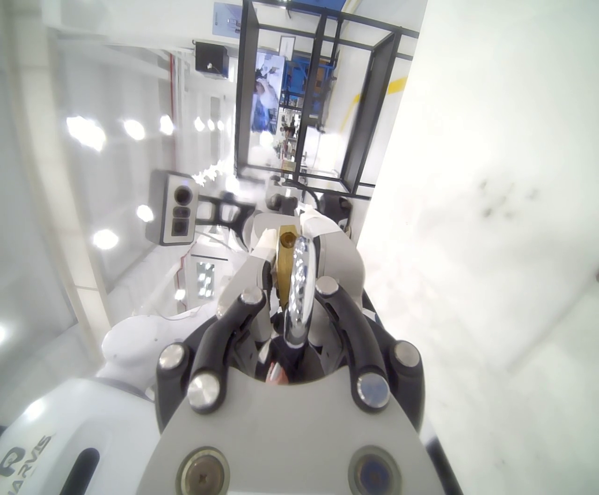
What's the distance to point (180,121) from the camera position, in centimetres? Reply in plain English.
The distance between the lens and point (180,121) is 492.3 cm.
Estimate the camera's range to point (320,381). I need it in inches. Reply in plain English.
Point (320,381) sits 2.4 in from the camera.
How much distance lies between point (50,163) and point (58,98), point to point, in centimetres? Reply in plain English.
The segment joining point (50,163) and point (58,98) has a length of 88.9 cm.
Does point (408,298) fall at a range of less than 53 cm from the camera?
yep
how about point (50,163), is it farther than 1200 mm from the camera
yep
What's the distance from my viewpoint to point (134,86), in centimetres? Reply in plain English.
In this image, the depth of point (134,86) is roughly 390.7 cm.
